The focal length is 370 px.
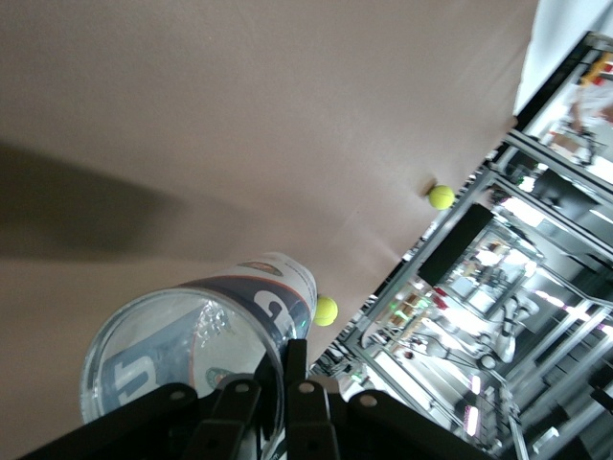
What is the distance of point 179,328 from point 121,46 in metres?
0.164

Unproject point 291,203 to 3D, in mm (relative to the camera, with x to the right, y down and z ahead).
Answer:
(-23, -40, 491)

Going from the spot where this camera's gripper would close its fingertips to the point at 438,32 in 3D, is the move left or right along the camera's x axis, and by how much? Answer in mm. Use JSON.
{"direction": "right", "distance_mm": 178}

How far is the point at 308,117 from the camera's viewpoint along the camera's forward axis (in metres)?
0.394

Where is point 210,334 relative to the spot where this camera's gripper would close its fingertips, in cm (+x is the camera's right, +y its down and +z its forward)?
(-4.5, -0.6, 4.2)

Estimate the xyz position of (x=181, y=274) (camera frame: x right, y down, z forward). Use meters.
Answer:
(-0.141, 0.045, 0.409)

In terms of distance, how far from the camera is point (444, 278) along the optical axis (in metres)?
2.058

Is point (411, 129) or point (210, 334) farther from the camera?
point (411, 129)

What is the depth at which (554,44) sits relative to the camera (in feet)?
3.332

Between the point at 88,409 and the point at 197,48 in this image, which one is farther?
the point at 197,48

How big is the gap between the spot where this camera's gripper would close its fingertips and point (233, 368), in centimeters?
5.4

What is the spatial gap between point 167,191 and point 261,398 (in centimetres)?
23.9

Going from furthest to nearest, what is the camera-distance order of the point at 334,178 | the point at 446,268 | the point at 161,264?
the point at 446,268, the point at 334,178, the point at 161,264

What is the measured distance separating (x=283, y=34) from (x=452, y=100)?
49.3cm

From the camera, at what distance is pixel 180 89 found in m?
0.260

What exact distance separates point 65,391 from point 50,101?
0.326 m

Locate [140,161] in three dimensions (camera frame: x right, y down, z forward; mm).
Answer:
(-126, -54, 274)

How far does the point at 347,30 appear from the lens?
347 millimetres

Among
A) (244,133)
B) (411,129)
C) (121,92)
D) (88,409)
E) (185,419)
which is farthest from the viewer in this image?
(411,129)

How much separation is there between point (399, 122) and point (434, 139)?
0.218 meters

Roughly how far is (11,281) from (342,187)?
0.425 m

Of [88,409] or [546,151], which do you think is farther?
[546,151]

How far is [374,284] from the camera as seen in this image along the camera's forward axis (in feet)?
4.402

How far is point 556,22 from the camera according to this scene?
0.883 m

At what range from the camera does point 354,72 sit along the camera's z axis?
40.1 centimetres

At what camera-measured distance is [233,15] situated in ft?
0.827

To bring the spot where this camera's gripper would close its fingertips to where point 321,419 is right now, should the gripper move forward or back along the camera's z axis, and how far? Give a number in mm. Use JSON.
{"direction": "back", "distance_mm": 67}
